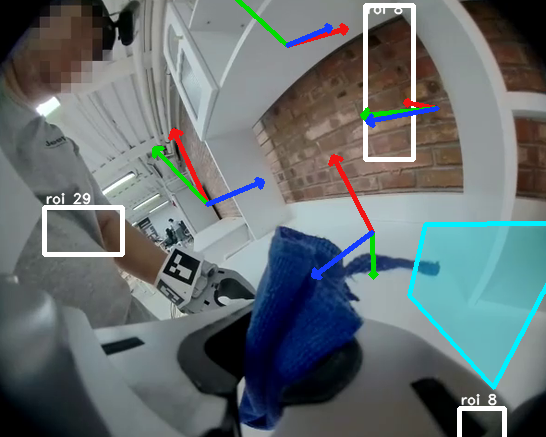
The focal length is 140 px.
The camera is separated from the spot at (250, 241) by 121.2 centimetres.
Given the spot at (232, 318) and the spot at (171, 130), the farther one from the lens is the spot at (171, 130).
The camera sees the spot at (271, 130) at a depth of 63.4 centimetres.
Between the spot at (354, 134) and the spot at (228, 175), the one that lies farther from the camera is the spot at (228, 175).
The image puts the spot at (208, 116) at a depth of 37.5 centimetres.
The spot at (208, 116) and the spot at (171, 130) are 230.8 centimetres apart.
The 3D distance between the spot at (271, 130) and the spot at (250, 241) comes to 87.6 centimetres.
